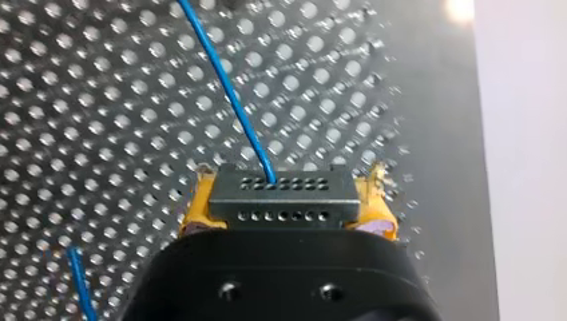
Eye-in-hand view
Estimate the real-world distance between pixel (229, 59) and pixel (269, 130). No need to be exact.
5 centimetres
what depth is pixel (102, 258) at
A. 67 centimetres
B. 32 centimetres
C. 15 centimetres
B. 32 centimetres
At what distance from the camera does pixel (269, 130) appear?
A. 27 centimetres
B. 16 centimetres
C. 46 centimetres
D. 9 centimetres
A. 27 centimetres
camera to pixel (431, 36) distance pls
A. 24 centimetres
B. 6 centimetres
C. 9 centimetres
D. 15 centimetres
A. 24 centimetres
Work out how far pixel (88, 182) is from the camera's viewpoint.
A. 17 centimetres
B. 30 centimetres
B. 30 centimetres
Out of pixel (229, 59) and pixel (100, 297), which is closer in?
A. pixel (100, 297)
B. pixel (229, 59)
B. pixel (229, 59)
